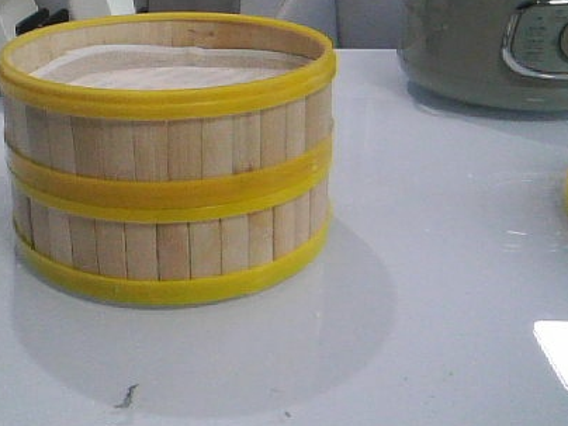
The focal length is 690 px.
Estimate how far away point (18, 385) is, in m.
0.35
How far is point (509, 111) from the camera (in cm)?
69.3
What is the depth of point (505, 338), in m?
0.38
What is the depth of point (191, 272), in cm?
39.3
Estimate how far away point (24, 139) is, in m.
0.40
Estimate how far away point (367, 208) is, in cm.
52.0
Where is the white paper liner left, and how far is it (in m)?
(123, 65), 0.541 m
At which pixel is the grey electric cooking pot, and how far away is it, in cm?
(474, 41), 66.5 cm
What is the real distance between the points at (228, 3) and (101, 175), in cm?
111.0
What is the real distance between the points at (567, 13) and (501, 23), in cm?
5.5
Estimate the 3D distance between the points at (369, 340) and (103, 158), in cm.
17.6
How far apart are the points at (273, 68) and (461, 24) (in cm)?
25.3
